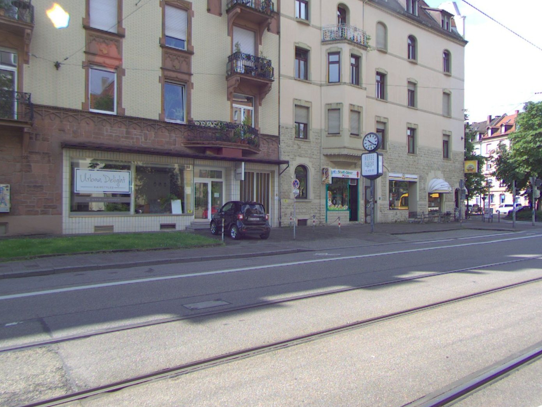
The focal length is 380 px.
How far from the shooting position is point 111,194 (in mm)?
16405

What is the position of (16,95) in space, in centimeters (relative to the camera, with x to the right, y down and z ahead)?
(-988, -402, 1408)

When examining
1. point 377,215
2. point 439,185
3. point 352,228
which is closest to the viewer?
point 352,228

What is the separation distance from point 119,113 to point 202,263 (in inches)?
397

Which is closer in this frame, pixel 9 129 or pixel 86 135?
pixel 9 129

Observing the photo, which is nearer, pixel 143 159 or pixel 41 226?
pixel 41 226

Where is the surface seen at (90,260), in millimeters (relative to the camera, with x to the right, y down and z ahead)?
(-4600, 1401, 9450)

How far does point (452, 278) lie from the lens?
791 centimetres

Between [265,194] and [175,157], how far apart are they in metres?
5.98

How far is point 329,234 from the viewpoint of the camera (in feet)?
58.8

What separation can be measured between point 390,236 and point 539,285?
1125 centimetres

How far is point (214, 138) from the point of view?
61.6ft

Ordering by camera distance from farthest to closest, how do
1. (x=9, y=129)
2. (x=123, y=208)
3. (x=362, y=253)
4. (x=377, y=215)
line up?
(x=377, y=215) → (x=123, y=208) → (x=9, y=129) → (x=362, y=253)

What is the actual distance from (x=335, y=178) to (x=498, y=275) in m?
20.2

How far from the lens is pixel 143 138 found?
682 inches

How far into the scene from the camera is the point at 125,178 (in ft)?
54.9

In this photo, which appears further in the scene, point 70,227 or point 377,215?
point 377,215

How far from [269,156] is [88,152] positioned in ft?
30.3

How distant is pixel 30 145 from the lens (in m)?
14.4

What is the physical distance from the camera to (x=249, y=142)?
20.3 metres

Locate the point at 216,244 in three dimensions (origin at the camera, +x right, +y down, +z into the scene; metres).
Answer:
(-1.90, 1.37, 13.12)

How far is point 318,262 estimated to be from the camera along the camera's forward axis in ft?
32.9

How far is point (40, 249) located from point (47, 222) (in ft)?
18.5
